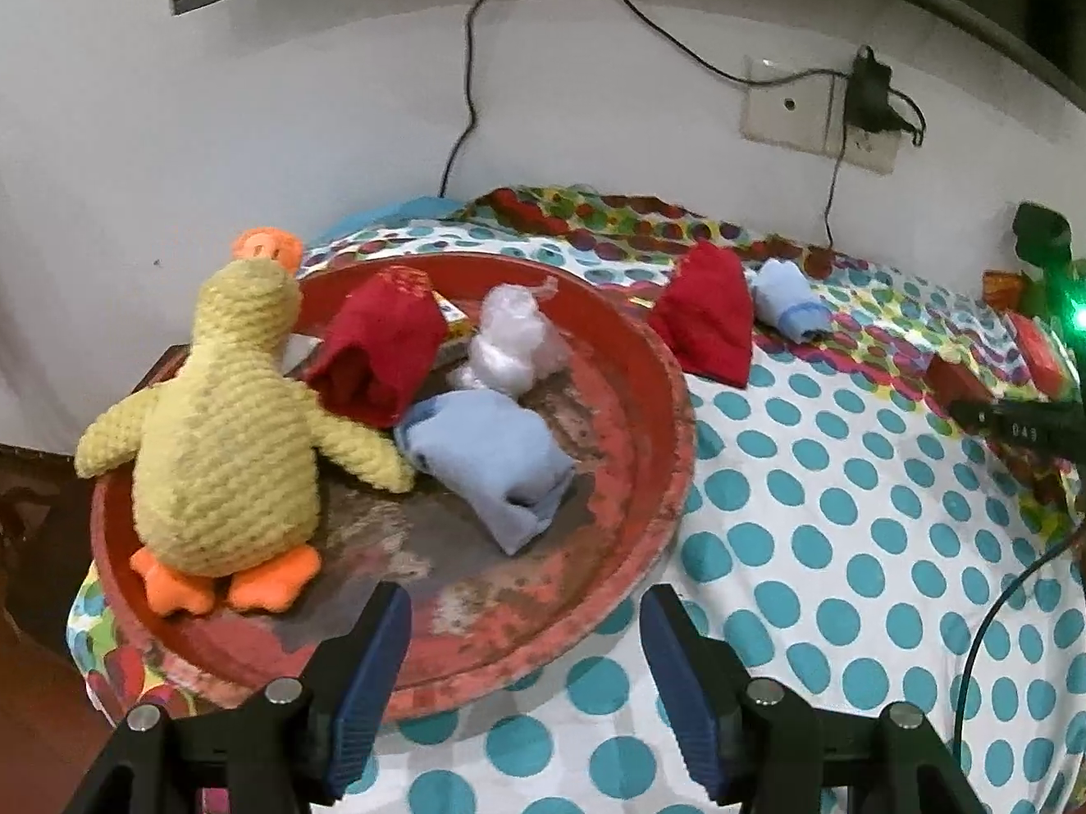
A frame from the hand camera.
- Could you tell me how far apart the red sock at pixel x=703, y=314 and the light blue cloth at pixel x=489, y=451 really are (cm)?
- 17.6 centimetres
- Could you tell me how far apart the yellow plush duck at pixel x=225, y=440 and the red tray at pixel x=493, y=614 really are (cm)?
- 13.2 centimetres
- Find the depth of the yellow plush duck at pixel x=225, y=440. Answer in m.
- 0.181 metres
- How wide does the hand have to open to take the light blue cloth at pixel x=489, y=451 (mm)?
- 48 millimetres
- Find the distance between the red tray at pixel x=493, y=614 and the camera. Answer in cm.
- 19.9 centimetres
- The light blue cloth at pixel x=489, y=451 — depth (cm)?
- 20.7 centimetres
